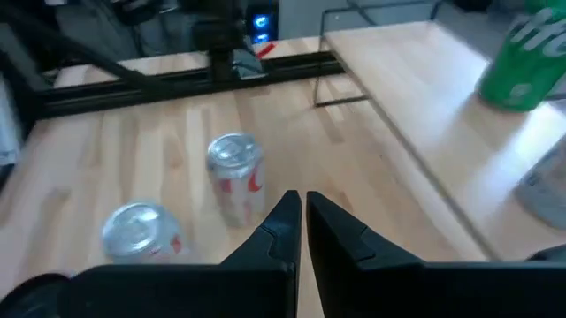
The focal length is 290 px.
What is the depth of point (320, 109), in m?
0.555
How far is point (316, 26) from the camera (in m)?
2.643
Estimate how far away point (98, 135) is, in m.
0.508
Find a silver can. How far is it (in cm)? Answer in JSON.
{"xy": [144, 239], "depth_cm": 24.7}
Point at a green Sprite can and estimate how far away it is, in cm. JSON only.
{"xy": [527, 69], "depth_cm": 28.0}
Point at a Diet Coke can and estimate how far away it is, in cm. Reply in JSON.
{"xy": [234, 159], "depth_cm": 31.0}
